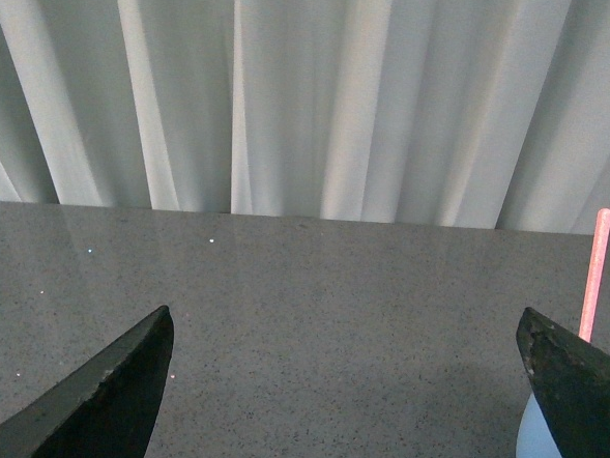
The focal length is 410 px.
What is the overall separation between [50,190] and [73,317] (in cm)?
35.1

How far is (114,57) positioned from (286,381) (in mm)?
498

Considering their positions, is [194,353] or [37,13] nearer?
[194,353]

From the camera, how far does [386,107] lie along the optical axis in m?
0.578

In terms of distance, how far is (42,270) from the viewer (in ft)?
1.793

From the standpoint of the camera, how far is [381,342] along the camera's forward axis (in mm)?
456

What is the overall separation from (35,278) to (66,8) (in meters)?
0.357

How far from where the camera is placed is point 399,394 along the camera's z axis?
1.304 feet

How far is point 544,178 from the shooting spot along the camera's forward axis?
63.2 centimetres

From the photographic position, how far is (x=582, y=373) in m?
0.078

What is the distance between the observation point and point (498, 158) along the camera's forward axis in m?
0.607

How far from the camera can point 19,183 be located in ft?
2.255

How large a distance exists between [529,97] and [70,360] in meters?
0.640

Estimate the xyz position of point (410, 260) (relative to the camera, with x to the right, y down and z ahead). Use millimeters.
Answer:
(152, 46, 596)

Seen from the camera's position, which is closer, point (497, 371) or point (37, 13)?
point (497, 371)

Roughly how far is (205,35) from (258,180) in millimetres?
217

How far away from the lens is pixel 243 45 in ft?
1.732

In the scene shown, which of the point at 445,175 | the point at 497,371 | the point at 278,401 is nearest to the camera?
the point at 278,401

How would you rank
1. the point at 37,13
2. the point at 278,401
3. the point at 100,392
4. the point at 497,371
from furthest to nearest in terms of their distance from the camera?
the point at 37,13
the point at 497,371
the point at 278,401
the point at 100,392

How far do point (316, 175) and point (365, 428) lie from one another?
0.403 metres

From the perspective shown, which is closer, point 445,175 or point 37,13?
point 37,13

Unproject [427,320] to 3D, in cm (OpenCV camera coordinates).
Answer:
(14.5, 10.9, 48.9)

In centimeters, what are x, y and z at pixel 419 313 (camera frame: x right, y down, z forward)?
(13.9, 10.2, 49.9)
